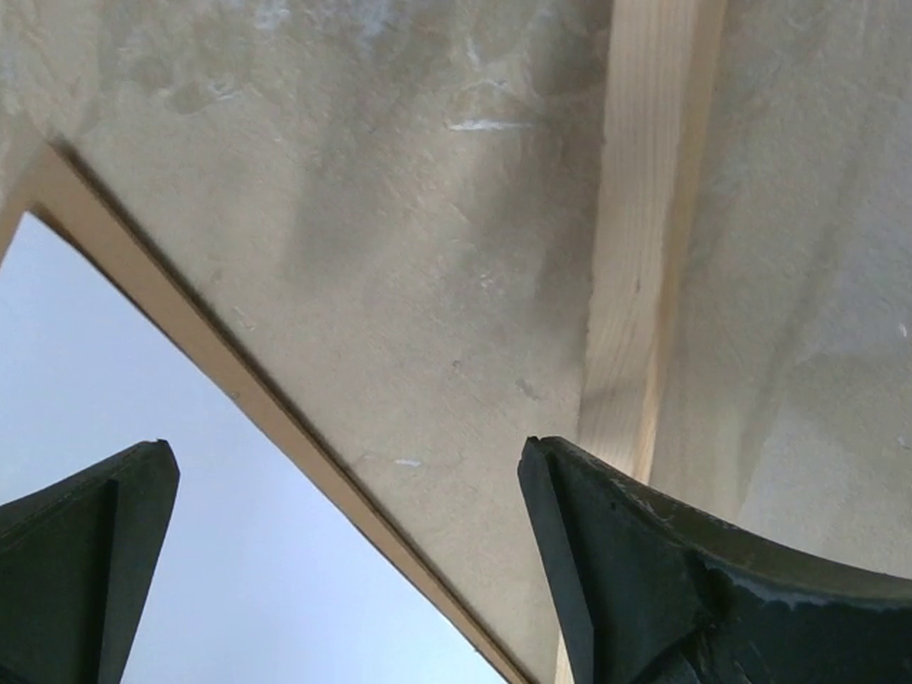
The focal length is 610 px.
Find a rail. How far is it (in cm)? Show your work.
Location: (637, 214)
Edges: (596, 230), (687, 241)
Span in the image = √((687 − 596)² + (241 − 230)²) = 92 px
True span ≈ 2.1 cm
Distance = focal length × true span ÷ span in the image = 610 × 2.1 ÷ 92 = 13.9 cm
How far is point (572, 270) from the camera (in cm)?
15.5
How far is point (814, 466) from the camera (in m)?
0.16
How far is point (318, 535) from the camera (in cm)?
24.2
